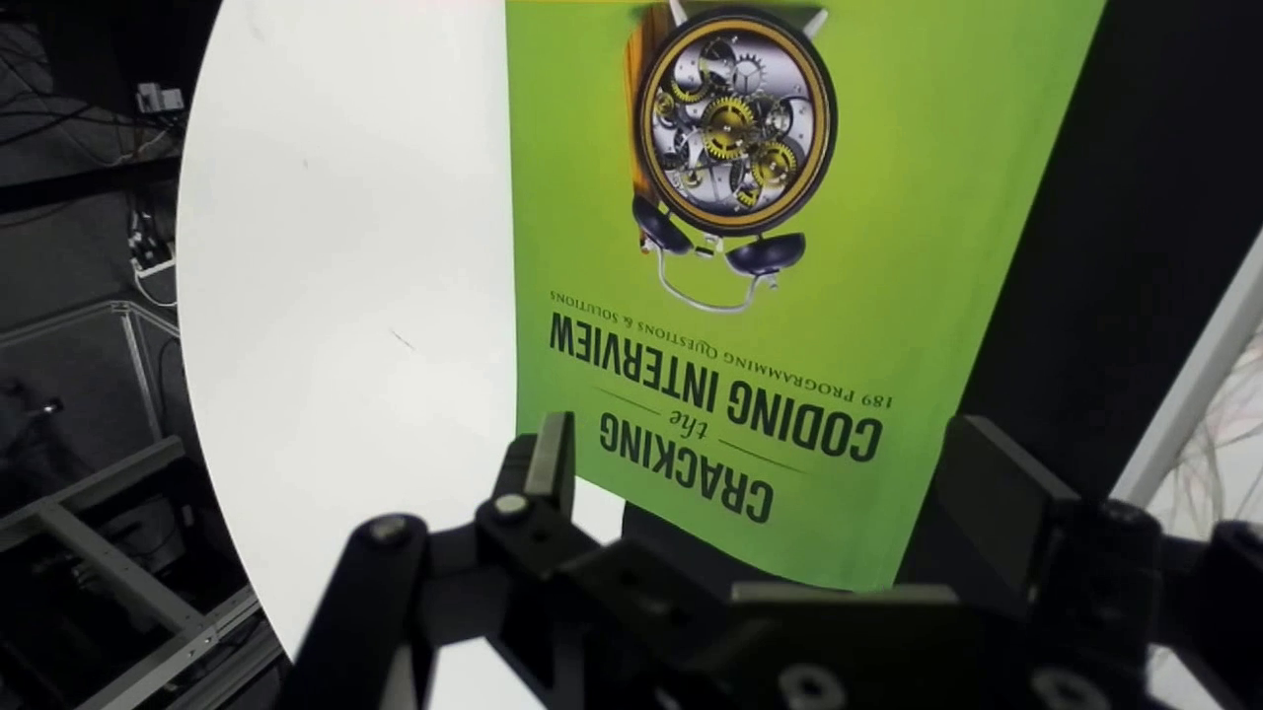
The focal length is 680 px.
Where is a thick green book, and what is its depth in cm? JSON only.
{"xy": [789, 266], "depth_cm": 21.5}
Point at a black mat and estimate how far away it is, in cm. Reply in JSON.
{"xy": [1077, 247], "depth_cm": 21.7}
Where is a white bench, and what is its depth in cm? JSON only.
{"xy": [344, 297], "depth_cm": 42.0}
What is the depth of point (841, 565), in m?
0.252
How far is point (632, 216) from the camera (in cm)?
23.9
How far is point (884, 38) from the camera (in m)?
0.179
